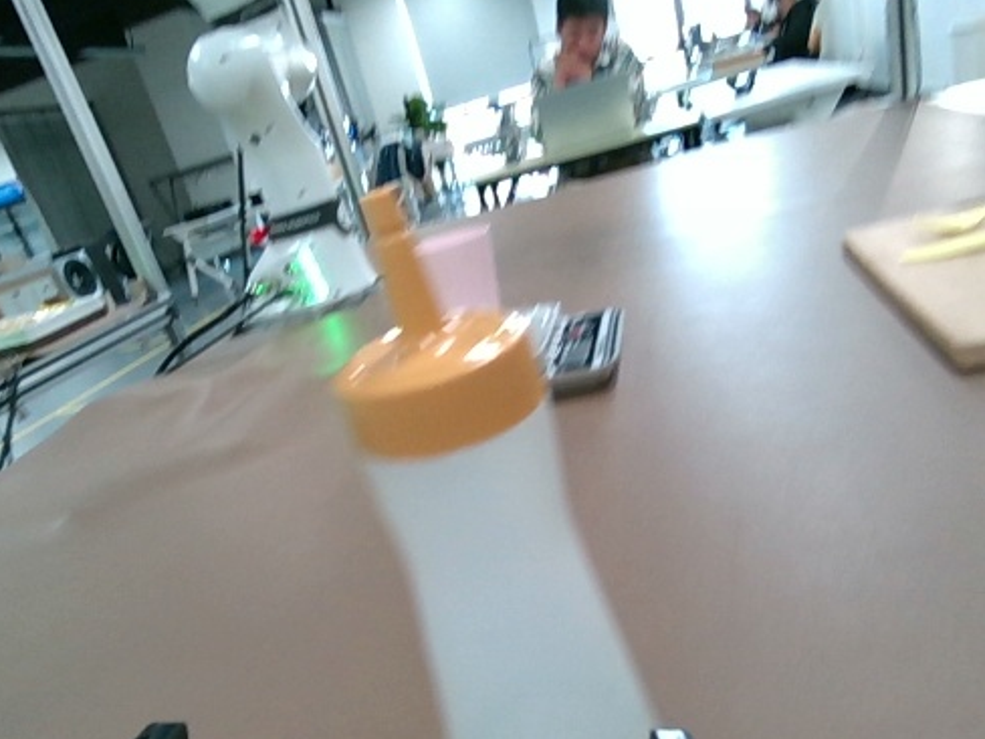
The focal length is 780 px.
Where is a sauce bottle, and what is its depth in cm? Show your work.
Pixel: (483, 600)
Edge pixels: (396, 545), (565, 492)
Apparent span = √((565 − 396)² + (545 − 492)²) = 177 px
True span ≈ 4.8 cm
Distance = focal length × true span ÷ apparent span = 780 × 4.8 ÷ 177 = 21.2 cm
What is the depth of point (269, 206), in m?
1.153
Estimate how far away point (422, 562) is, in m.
0.209
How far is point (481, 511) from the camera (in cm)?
19.4
